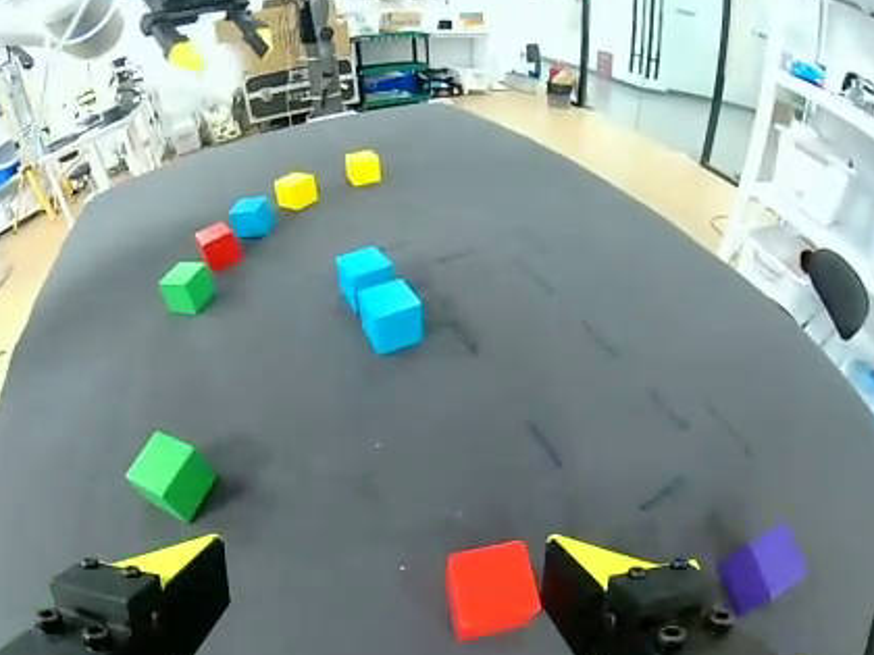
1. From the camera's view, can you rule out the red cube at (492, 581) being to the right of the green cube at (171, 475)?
No.
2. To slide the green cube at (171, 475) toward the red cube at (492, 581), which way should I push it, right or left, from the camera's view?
Right.
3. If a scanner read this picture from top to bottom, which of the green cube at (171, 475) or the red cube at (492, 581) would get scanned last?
The red cube.
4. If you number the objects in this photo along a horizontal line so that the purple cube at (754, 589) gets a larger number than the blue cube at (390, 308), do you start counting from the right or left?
Left.
